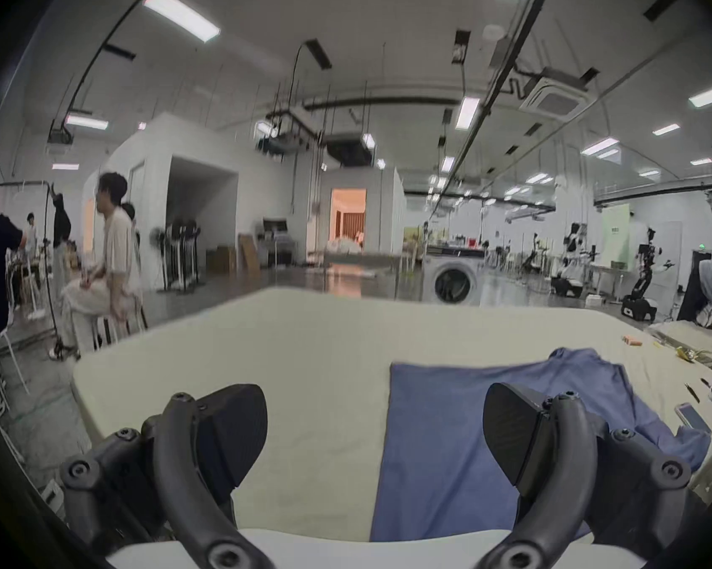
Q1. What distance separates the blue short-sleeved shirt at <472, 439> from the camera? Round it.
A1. Approximately 31 centimetres.

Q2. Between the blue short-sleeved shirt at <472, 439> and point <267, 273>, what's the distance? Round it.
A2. Approximately 559 centimetres.

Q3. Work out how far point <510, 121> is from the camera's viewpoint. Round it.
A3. Approximately 549 centimetres.

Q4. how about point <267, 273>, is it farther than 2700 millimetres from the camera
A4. Yes.

